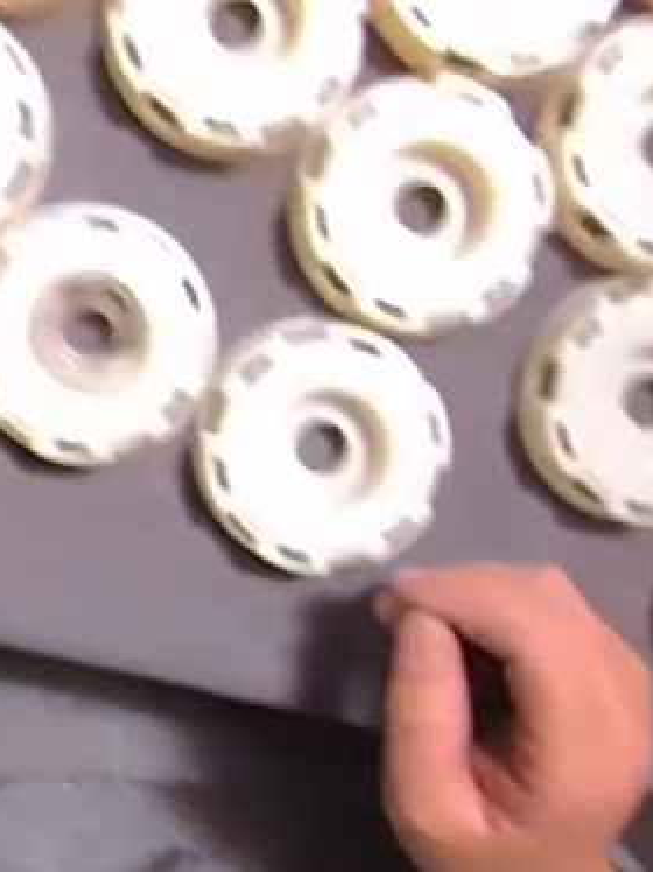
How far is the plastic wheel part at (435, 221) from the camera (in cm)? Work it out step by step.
Opposite edges: (285, 206), (554, 206)
Actual span ≈ 7.1 cm
Span in pixels = 554 - 285 = 269 px
Focal length ≈ 1330 px
Distance = focal length * actual span / span in pixels = 1330 * 7.1 / 269 = 35.1 cm
